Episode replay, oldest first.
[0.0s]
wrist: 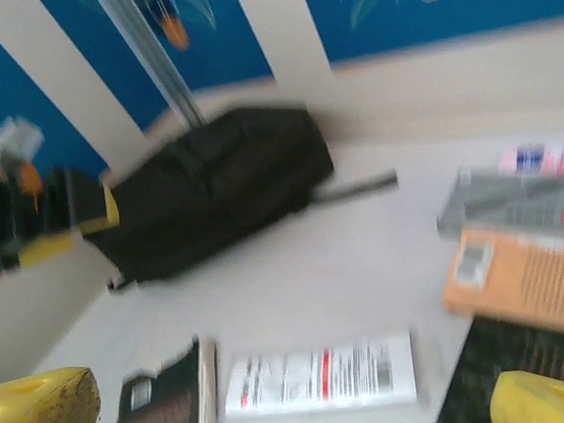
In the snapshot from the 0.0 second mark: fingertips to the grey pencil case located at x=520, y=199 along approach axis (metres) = 0.35
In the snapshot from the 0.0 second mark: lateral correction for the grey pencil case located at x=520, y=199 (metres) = 0.25 to the right
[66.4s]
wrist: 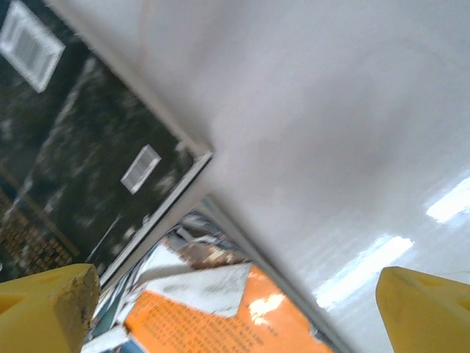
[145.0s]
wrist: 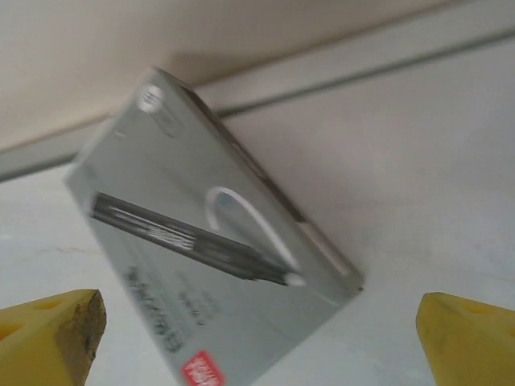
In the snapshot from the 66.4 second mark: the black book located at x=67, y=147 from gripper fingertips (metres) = 0.12
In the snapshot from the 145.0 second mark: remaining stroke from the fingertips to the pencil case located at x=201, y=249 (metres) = 0.05
